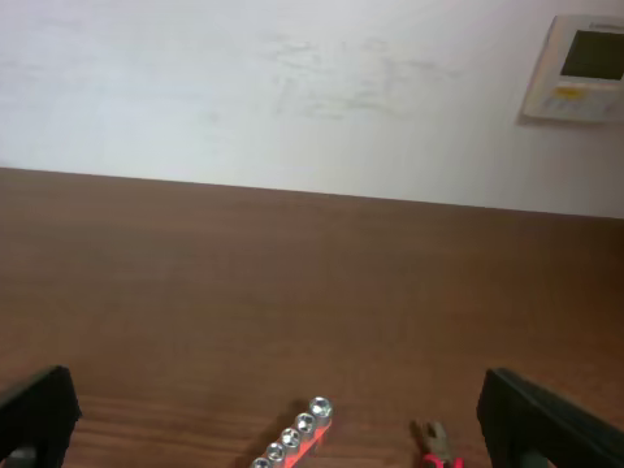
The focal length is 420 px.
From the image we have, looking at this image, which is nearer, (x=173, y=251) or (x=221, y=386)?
(x=221, y=386)

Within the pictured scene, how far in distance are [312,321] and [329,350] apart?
1.41 inches

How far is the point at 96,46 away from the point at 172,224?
254 millimetres

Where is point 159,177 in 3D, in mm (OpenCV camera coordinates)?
(-227, -84, 606)

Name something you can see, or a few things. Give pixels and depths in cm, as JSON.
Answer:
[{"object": "thermostat panel", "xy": [597, 64], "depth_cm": 54.8}]

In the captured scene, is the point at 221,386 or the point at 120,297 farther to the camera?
the point at 120,297

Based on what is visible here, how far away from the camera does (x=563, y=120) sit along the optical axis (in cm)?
58.8

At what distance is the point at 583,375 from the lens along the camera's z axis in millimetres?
367

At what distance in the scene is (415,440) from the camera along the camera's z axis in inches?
11.33

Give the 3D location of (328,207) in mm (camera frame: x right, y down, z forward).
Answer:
(21, -37, 592)

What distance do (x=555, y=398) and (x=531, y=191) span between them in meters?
0.64

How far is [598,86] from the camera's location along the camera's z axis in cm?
56.4

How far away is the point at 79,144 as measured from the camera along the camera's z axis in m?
0.57

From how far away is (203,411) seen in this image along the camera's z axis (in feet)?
0.92

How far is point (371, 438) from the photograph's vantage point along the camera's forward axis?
28.3 centimetres

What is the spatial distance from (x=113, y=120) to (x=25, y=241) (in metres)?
0.22

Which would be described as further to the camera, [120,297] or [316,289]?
[316,289]

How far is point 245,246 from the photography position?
474 mm
